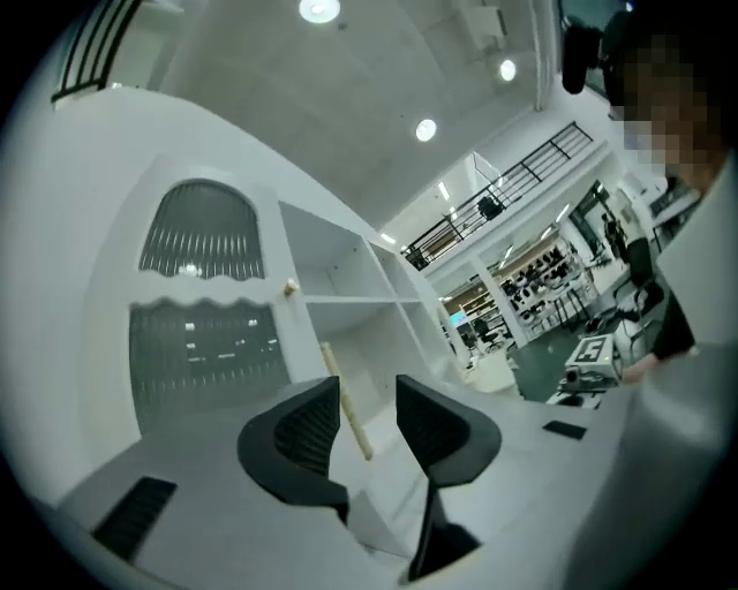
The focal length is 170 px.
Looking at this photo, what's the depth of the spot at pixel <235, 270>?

23.3 cm.

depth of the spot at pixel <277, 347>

22.7 cm.

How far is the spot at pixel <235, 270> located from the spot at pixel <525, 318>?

498.2 cm.

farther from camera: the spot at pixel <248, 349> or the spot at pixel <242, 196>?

The spot at pixel <242, 196>.

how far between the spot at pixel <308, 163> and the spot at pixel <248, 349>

472.5 cm.

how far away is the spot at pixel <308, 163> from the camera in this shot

345.0 cm.

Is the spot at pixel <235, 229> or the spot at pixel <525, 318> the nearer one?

The spot at pixel <235, 229>.

